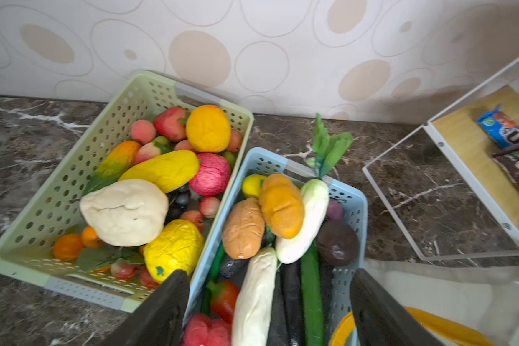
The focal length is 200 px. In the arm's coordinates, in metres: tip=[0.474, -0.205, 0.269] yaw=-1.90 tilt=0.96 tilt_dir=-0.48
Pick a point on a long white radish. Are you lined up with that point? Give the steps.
Long white radish: at (253, 301)
Spot straight below the gripper: (233, 282)
Gap right in the picture ≈ 0.021 m
Gap up in the picture ≈ -0.019 m
Picture right, in the arm's axes = (cos(yaw), sin(yaw)) = (cos(-1.90), sin(-1.90)) = (-0.323, -0.946)
Picture up, in the arm's axes = (-sin(yaw), cos(yaw)) = (0.946, -0.323)
Move = gap right · picture right + gap up · picture up = 0.021 · (-0.323, -0.946) + (-0.019) · (0.946, -0.323) = (-0.025, -0.014) m
Goal = tip + move = (0.474, -0.205) + (-0.025, -0.014) = (0.449, -0.219) m
Length of the move = √((-0.025)² + (-0.014)²) = 0.029 m
Lined up (within 0.02 m)? 0.029 ≥ 0.02, so no
